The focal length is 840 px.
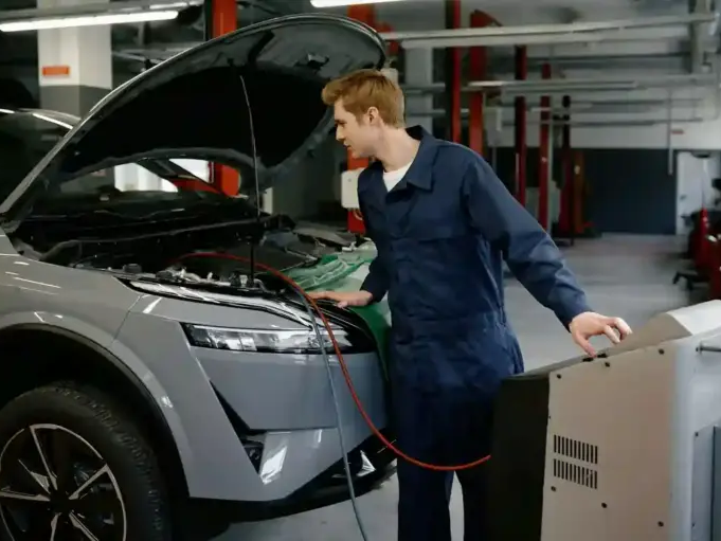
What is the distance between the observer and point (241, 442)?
2.21 m

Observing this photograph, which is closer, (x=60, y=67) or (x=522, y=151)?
(x=60, y=67)

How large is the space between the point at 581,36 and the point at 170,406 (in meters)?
7.79

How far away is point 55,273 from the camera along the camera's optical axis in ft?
7.93

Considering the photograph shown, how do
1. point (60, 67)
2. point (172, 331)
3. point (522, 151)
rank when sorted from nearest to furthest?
1. point (172, 331)
2. point (60, 67)
3. point (522, 151)

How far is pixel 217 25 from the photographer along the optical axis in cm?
639

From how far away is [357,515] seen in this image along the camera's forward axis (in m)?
2.36

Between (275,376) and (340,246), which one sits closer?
(275,376)

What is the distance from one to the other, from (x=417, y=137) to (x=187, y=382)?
0.93 meters

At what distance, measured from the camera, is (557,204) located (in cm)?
1573

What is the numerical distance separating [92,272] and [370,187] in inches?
32.3

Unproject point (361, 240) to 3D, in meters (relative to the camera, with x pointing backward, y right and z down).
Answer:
(-3.78, 0.00, -0.13)

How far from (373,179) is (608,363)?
2.95ft

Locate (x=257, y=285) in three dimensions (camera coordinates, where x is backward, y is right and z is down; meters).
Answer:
(-2.53, -0.31, 0.04)

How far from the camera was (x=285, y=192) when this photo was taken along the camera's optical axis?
17265mm

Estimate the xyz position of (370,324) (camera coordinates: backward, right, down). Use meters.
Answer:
(-2.49, 0.03, 0.16)

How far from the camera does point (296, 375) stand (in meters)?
2.25

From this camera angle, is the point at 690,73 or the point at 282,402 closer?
the point at 282,402

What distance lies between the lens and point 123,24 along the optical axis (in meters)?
10.9

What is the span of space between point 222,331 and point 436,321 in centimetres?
57

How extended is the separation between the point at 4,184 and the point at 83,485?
1659mm

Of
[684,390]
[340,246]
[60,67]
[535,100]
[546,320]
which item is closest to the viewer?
[684,390]

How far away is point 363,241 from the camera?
377 centimetres
